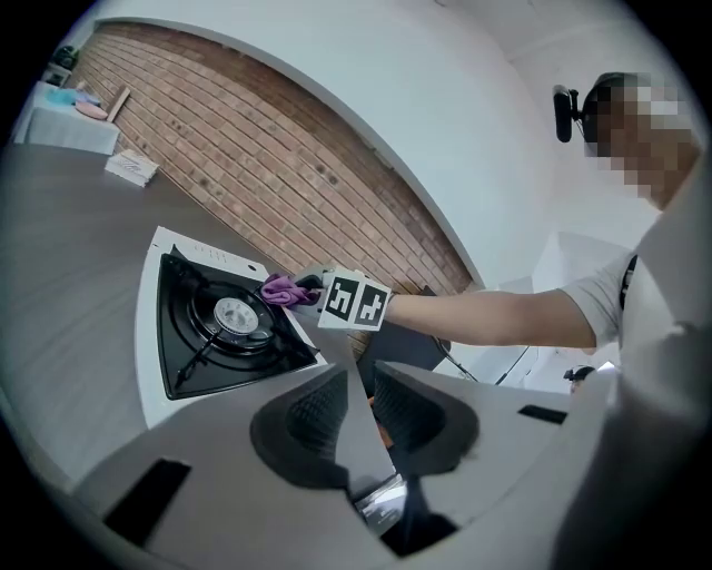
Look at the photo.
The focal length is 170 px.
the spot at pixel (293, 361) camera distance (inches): 8.9
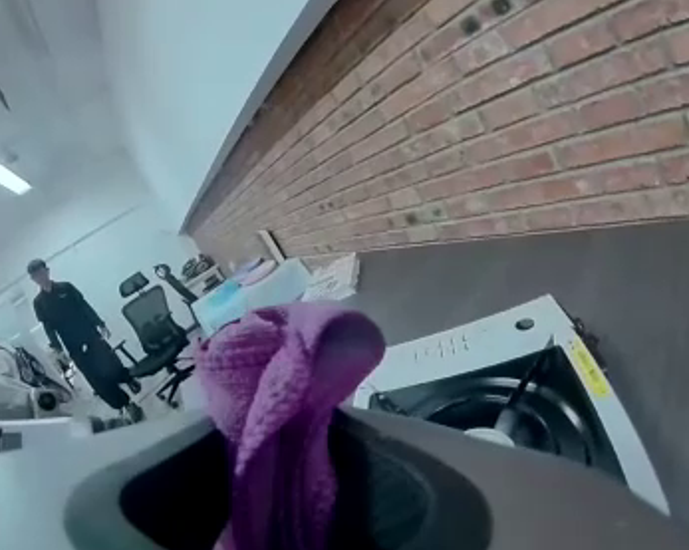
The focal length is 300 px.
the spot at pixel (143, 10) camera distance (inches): 35.5
